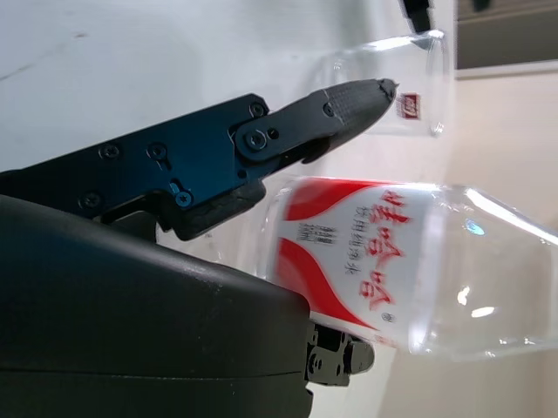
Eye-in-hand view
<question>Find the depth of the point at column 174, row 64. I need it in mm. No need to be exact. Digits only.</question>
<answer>146</answer>
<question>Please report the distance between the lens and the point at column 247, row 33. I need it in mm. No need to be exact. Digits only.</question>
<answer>179</answer>
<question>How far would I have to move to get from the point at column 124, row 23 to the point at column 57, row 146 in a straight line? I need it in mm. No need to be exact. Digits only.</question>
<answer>52</answer>
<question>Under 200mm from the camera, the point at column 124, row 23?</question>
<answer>Yes</answer>
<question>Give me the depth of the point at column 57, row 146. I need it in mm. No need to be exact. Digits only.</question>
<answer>113</answer>
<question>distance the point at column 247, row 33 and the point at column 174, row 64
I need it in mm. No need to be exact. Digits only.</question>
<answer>52</answer>
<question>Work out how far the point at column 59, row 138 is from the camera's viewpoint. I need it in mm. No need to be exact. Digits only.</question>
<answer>113</answer>
